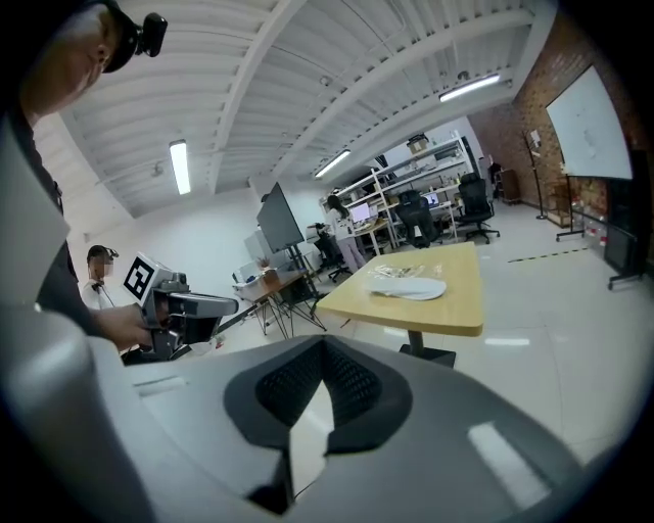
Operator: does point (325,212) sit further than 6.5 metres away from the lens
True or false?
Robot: false
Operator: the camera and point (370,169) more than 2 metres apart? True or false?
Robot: true
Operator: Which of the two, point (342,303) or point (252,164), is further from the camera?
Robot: Point (252,164) is the more distant one.
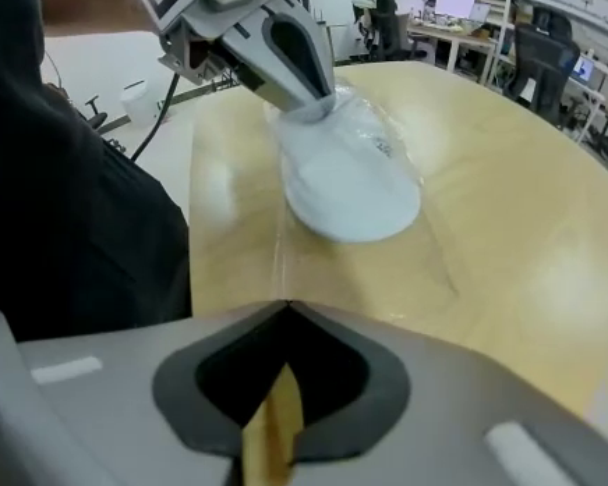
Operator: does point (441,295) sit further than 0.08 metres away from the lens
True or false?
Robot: true
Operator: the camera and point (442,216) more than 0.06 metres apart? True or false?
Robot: true
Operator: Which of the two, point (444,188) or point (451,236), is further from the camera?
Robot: Point (444,188) is the more distant one.
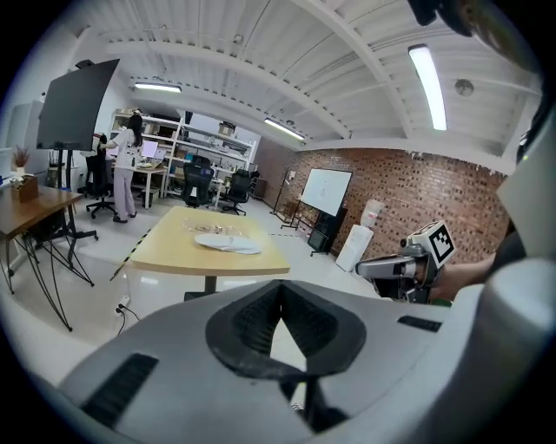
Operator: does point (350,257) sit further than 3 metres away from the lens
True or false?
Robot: false
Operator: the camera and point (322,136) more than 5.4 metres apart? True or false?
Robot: false
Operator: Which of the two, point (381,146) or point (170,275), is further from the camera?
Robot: Point (381,146) is the more distant one.
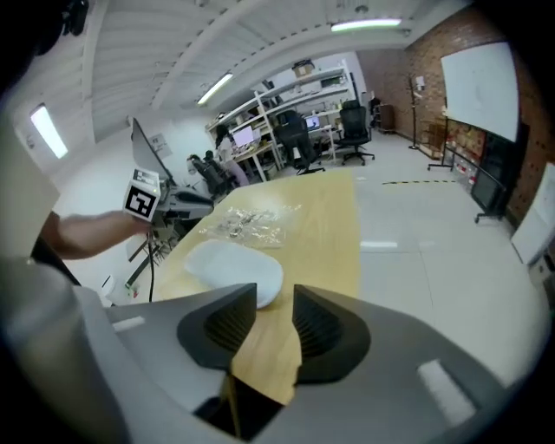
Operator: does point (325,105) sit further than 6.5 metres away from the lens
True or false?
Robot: false
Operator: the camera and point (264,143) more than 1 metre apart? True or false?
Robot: true
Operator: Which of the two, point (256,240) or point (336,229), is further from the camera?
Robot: Point (256,240) is the more distant one.
